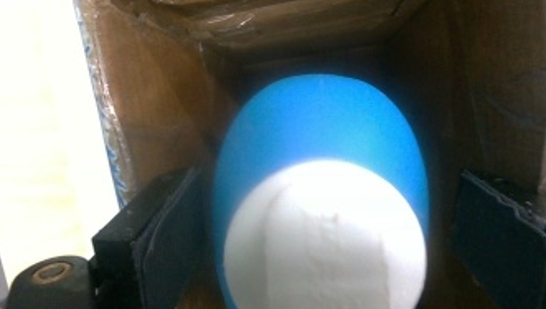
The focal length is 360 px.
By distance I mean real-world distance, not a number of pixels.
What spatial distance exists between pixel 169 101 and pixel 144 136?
0.070ft

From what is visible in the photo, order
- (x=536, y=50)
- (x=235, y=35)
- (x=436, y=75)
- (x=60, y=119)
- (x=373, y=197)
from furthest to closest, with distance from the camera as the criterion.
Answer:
(x=60, y=119)
(x=235, y=35)
(x=436, y=75)
(x=536, y=50)
(x=373, y=197)

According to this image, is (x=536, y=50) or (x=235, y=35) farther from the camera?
(x=235, y=35)

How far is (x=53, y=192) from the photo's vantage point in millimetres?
283

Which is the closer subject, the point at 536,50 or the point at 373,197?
the point at 373,197

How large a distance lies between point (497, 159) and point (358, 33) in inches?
4.90

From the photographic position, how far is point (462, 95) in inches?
4.55

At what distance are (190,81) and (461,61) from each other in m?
0.09

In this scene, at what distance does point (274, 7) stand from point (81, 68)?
0.617 ft

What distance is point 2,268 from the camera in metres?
0.30

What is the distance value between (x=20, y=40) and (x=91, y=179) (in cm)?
11.4

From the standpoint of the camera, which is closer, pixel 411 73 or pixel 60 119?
pixel 411 73

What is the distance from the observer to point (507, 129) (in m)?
0.09

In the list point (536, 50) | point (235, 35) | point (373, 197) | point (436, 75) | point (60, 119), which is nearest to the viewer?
point (373, 197)

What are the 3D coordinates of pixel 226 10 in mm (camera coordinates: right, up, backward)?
(-16, 52, -131)

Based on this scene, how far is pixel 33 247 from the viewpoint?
29.1cm

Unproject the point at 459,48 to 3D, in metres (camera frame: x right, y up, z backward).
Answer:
(0.062, 0.035, -0.115)

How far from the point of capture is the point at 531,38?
7.9 centimetres

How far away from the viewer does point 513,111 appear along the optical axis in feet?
0.29

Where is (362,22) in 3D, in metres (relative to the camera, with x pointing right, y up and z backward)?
(0.042, 0.062, -0.167)

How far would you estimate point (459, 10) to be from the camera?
0.370 feet

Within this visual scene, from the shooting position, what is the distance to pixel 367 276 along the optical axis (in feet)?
0.20
